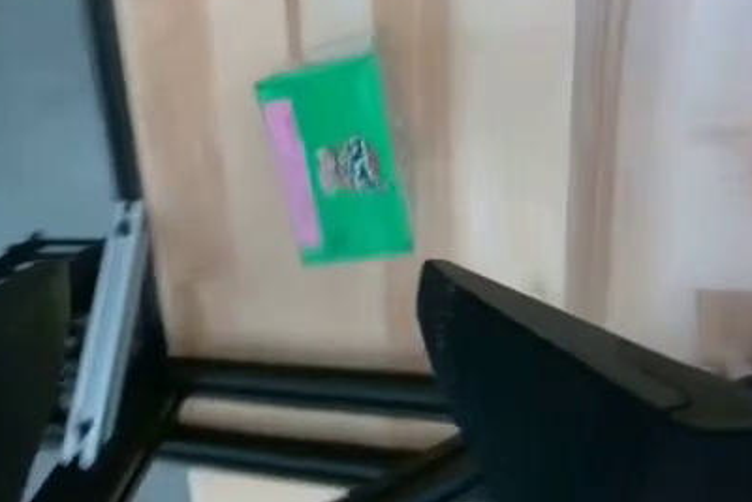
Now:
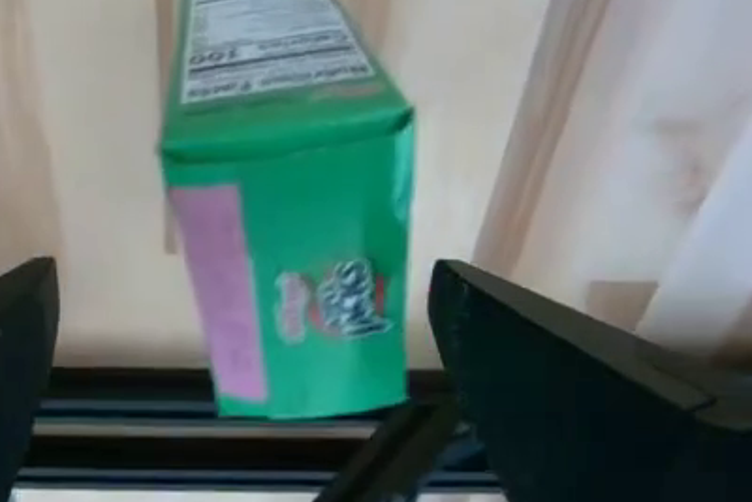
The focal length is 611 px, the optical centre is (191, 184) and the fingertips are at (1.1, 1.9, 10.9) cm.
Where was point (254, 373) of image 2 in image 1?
[312, 222]
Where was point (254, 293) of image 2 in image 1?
[305, 164]
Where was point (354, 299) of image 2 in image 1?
[359, 162]
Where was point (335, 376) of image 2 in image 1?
[359, 221]
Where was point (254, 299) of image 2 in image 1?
[306, 168]
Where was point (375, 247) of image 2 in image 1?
[362, 129]
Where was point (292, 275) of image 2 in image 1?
[323, 149]
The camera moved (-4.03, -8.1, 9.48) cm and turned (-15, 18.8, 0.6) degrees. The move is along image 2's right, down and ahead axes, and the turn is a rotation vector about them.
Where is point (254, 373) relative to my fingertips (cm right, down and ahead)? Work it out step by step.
Match in image 1: (312, 222)
Lens distortion: small
Without the rotation = (312, 222) rotated by (15, -18.8, -0.6) degrees = (108, 59)
Disparity in y = 59 - 373 = -314 px
Pixels from centre = 59 - 184 = -125 px
Depth = (focal length * move down - pixels from centre * move ahead) / disparity = (611 * (-8.1) - (-125) * 9.48) / (-314) = (-4949.1 - (-1185)) / (-314) = -3764.1 / (-314) = 12.0 cm
Right of the camera = (x - centre x) * depth / focal length = (254 - 191) * 12.0 / 611 = 1.2 cm
Down from the camera = (y - centre y) * depth / focal length = (373 - 184) * 12.0 / 611 = 3.7 cm
From the fingertips = (right, down, depth) - fingertips = (1.2, 3.7, 12.0) - (1.1, 1.9, 10.9) = (0.1, 1.8, 1.1) cm
Between the fingers? no
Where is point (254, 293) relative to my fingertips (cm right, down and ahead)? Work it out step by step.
Match in image 1: (305, 164)
Lens distortion: small
Without the rotation = (305, 164) rotated by (15, -18.8, -0.6) degrees = (101, -2)
Disparity in y = -2 - 293 = -295 px
Pixels from centre = -2 - 184 = -186 px
Depth = (focal length * move down - pixels from centre * move ahead) / disparity = (611 * (-8.1) - (-186) * 9.48) / (-295) = (-4949.1 - (-1763.28)) / (-295) = -3185.82 / (-295) = 10.8 cm
Right of the camera = (x - centre x) * depth / focal length = (254 - 191) * 10.8 / 611 = 1.1 cm
Down from the camera = (y - centre y) * depth / focal length = (293 - 184) * 10.8 / 611 = 1.9 cm
From the fingertips = (right, down, depth) - fingertips = (1.1, 1.9, 10.8) - (1.1, 1.9, 10.9) = (0.0, 0.0, -0.1) cm
Between the fingers? yes
